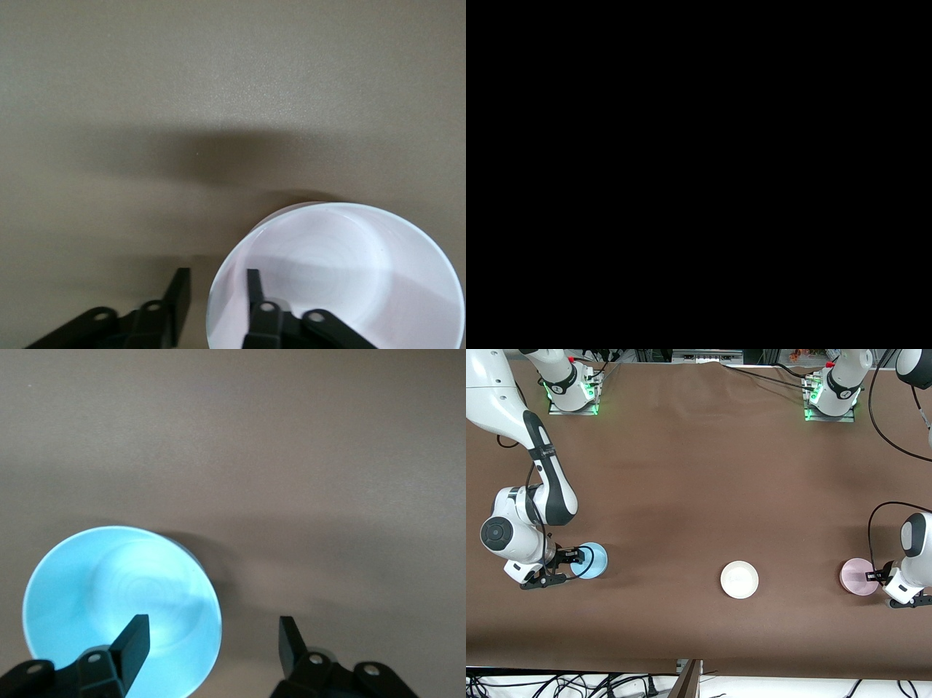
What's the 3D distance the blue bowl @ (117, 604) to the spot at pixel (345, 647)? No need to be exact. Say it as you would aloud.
One hundred seventy-four millimetres.
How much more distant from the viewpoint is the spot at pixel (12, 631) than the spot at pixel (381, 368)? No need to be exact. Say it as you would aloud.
Thirty millimetres.
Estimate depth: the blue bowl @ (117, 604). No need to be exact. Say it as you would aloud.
Two hundred six millimetres.
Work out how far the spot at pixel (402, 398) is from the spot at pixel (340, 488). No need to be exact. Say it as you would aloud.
Seventy-three millimetres.
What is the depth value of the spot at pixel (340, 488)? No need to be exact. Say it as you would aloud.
One hundred ninety-seven millimetres.
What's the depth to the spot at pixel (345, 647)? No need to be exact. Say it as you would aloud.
Two hundred twelve millimetres.
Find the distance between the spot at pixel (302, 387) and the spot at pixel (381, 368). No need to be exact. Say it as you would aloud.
Fifty-four millimetres.
